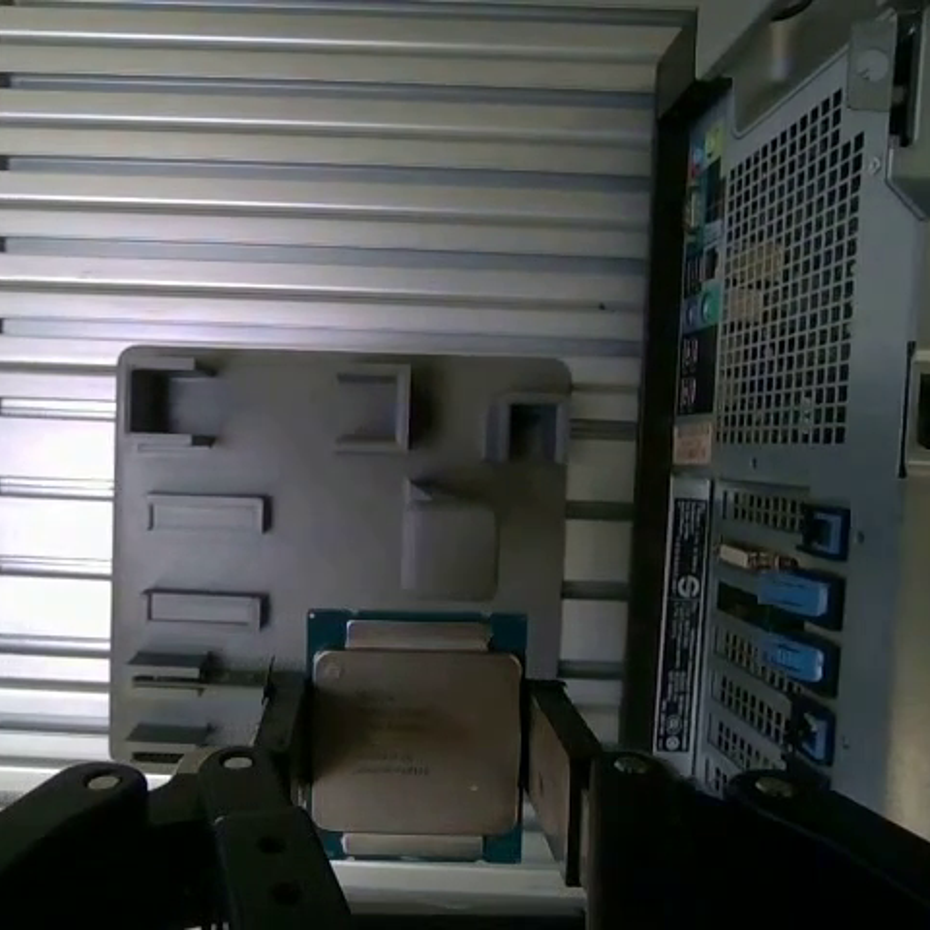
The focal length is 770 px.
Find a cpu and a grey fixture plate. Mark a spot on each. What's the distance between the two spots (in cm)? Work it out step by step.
Cpu: pixel (415, 737), depth: about 15.6 cm
Grey fixture plate: pixel (318, 487), depth: about 36.8 cm
Offset in the image plane: about 5.6 cm
Depth offset = 36.8 - 15.6 = 21.2 cm
Distance = sqrt(offset in the image plane^2 + depth offset^2) = sqrt(5.6^2 + 21.2^2) = 21.9 cm
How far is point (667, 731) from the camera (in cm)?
35.5
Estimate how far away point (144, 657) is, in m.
0.36
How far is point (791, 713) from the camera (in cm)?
24.1
